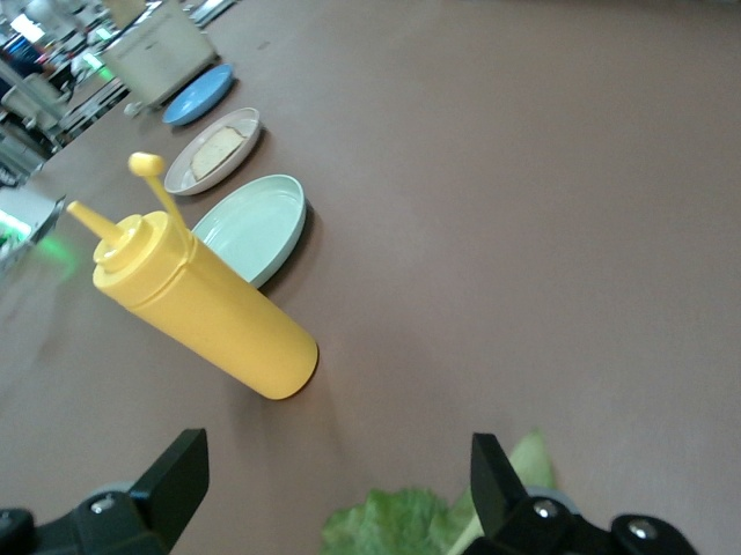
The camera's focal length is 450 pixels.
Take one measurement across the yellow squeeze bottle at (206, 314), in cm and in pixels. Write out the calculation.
Actual size ≈ 17.3 cm
Edges: (125, 218), (277, 399)
Size in pixels = √((277 - 125)² + (399 - 218)²) = 236 px
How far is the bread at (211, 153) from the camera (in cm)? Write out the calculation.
Actual size ≈ 10.0 cm
Edges: (192, 173), (235, 130)
Size in pixels = √((235 - 192)² + (173 - 130)²) = 61 px
Distance from the camera = focal length × actual size / size in pixels = 450 × 10.0 / 61 = 73.8 cm
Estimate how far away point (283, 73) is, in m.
0.86
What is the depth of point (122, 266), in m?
0.24
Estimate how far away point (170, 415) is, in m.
0.42
